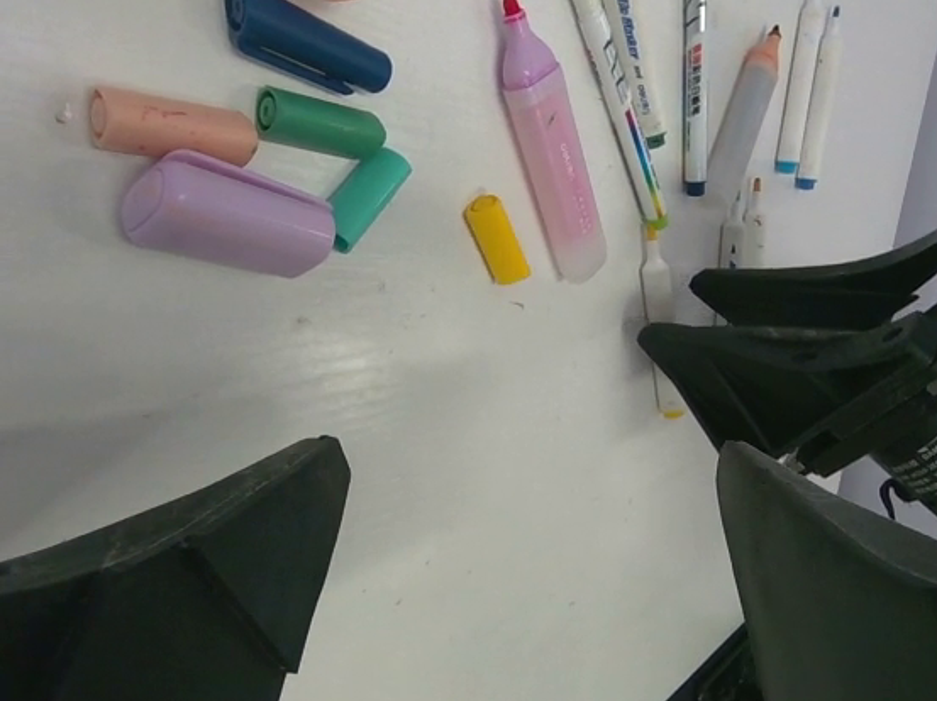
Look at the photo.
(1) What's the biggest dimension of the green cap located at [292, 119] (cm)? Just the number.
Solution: 3.2
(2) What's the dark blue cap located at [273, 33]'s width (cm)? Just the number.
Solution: 1.4
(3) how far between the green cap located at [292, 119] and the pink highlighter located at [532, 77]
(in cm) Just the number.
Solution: 8.5
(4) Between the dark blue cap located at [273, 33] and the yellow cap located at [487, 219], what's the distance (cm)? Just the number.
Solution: 8.5
